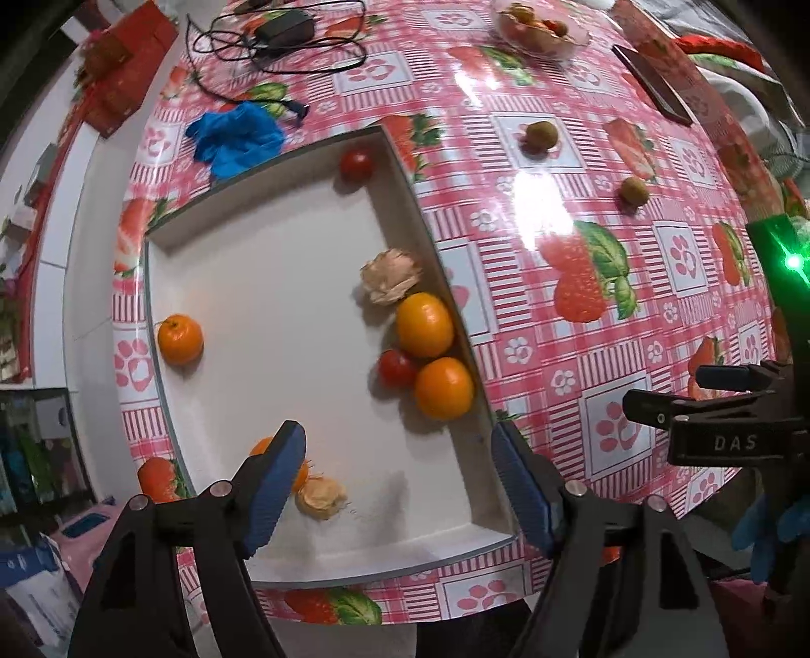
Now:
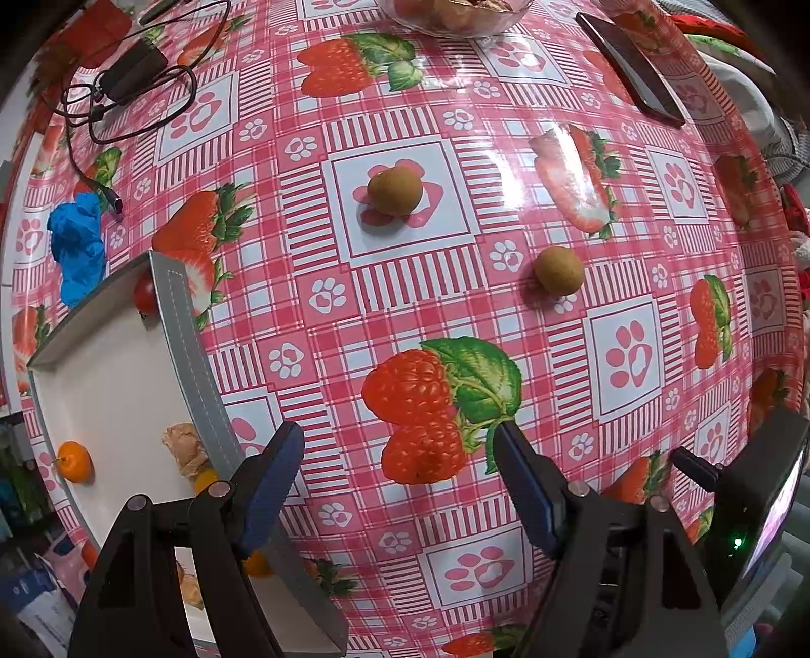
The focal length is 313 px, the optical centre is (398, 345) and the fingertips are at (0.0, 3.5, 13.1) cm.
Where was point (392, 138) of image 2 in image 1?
[527, 111]
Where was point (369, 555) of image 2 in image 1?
[543, 399]
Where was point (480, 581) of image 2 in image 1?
[620, 439]
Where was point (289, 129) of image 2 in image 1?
[459, 93]
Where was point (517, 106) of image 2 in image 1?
[590, 105]
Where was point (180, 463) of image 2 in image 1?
[386, 287]
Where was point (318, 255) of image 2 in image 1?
[498, 163]
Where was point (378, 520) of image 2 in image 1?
[552, 355]
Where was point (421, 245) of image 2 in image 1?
[558, 169]
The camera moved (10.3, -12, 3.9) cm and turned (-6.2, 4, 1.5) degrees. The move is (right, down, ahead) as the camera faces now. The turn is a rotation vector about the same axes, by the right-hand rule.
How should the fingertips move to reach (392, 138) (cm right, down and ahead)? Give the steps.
Same point in image 1: (527, 111)
Lens distortion: too large to triangulate
Estimated depth ~ 15.5 cm
Right of the camera ~ -0.4 cm
Down from the camera ~ -12.1 cm
From the fingertips = (right, down, depth) - fingertips = (-0.4, -12.1, 15.5) - (0.0, 3.5, 13.1) = (-0.4, -15.6, 2.4) cm
Would the fingertips close on that exact spot? no
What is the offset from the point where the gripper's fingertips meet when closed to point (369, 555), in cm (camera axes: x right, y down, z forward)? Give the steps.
Same point in image 1: (543, 399)
Lens distortion: too large to triangulate
Estimated depth ~ 16.5 cm
Right of the camera ~ -1.8 cm
Down from the camera ~ 13.3 cm
From the fingertips = (right, down, depth) - fingertips = (-1.8, 13.3, 16.5) - (0.0, 3.5, 13.1) = (-1.8, 9.8, 3.4) cm
Would the fingertips close on that exact spot? no
